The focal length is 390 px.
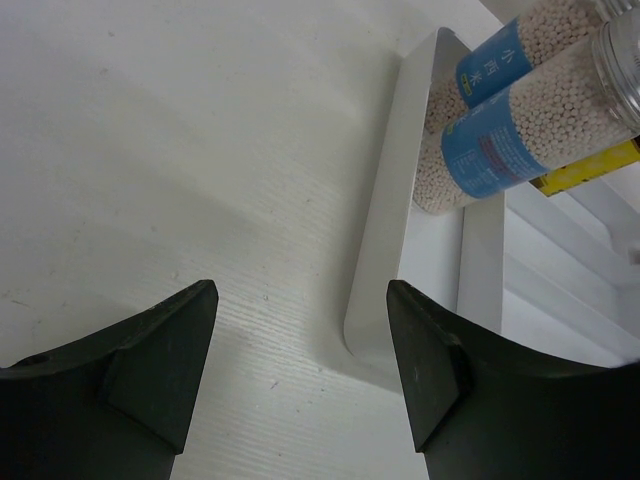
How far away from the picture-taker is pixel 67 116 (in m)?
0.186

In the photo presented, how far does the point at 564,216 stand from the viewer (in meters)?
0.355

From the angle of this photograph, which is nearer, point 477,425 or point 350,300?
point 477,425

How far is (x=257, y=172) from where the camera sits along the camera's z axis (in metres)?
0.232

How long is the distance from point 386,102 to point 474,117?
88 millimetres

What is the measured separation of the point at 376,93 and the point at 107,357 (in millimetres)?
290

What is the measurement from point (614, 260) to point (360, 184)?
30.5cm

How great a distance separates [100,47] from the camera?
0.203 metres

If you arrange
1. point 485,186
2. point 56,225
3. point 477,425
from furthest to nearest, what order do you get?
point 485,186
point 56,225
point 477,425

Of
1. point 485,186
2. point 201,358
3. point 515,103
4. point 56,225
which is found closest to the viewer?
point 201,358

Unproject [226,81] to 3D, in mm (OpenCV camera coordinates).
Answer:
(-53, -101, 239)

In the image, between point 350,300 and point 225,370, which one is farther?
point 350,300

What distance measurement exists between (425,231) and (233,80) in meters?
0.171

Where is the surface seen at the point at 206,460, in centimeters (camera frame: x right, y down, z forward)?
(-4.8, 9.8, 17.6)

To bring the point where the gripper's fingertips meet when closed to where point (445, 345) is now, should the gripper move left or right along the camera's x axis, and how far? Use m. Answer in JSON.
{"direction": "right", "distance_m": 0.034}

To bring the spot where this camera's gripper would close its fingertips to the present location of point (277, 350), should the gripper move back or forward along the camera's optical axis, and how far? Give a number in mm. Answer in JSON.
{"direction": "forward", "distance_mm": 59}

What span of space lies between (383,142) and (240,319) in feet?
0.571

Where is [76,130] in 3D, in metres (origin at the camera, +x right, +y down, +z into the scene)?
(-0.114, -0.055, 0.186)

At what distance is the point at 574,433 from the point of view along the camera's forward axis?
4.9 cm

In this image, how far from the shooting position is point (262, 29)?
0.266m

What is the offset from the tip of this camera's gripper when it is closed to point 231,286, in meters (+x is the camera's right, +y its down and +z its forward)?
(-0.038, 0.005, 0.055)

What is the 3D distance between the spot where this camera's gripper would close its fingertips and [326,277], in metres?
0.089

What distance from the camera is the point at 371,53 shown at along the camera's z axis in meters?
0.322

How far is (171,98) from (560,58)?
8.34 inches

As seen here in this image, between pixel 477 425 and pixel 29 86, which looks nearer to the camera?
pixel 477 425

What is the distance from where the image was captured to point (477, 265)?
28.5 centimetres

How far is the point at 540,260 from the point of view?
1.200 feet
